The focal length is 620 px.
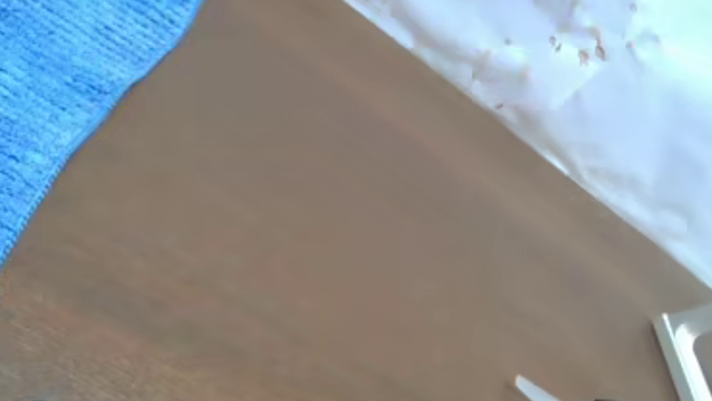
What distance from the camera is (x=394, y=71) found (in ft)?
1.77

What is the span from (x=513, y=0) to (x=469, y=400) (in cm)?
37.4

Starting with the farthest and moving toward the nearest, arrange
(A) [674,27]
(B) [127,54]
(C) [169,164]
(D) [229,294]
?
(A) [674,27] → (B) [127,54] → (C) [169,164] → (D) [229,294]

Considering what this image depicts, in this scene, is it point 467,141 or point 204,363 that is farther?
point 467,141

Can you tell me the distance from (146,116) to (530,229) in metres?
0.33

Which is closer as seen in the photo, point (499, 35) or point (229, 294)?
point (229, 294)

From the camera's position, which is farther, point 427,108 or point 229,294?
point 427,108

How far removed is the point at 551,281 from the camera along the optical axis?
48.2 centimetres

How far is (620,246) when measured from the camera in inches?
24.83

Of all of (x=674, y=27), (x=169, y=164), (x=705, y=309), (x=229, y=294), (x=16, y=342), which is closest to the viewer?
(x=16, y=342)

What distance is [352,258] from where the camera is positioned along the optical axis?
0.34 meters

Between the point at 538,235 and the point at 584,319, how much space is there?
77 millimetres

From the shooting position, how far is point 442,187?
46.2 cm

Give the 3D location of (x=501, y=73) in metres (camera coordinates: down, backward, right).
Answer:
(-0.120, -0.604, 0.137)

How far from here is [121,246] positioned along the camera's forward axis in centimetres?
24.7

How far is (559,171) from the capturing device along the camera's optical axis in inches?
25.59

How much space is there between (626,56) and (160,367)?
0.52 metres

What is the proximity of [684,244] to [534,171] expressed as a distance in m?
0.23

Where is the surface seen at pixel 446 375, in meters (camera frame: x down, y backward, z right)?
(0.092, -0.332, 0.047)

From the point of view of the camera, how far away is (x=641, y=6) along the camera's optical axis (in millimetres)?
562

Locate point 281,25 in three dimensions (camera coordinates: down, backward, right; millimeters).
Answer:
(-129, -460, -56)

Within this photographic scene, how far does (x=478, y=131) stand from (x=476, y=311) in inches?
9.13

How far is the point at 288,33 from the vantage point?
458mm
